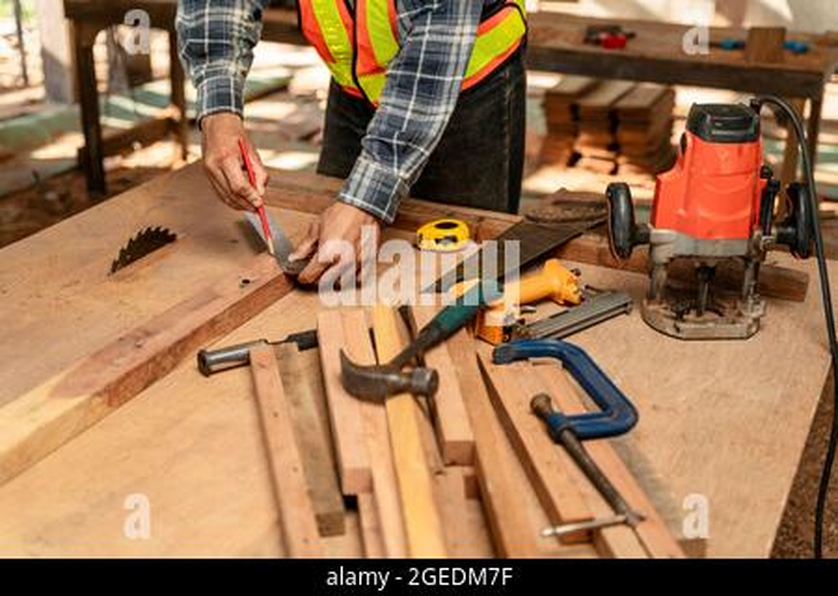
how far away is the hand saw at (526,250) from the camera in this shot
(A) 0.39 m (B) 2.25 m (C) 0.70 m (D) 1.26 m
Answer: (B)
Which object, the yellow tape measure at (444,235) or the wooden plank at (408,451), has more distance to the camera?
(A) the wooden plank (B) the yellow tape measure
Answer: (B)
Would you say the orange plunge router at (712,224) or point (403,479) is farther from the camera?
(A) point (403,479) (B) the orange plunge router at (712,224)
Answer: (B)
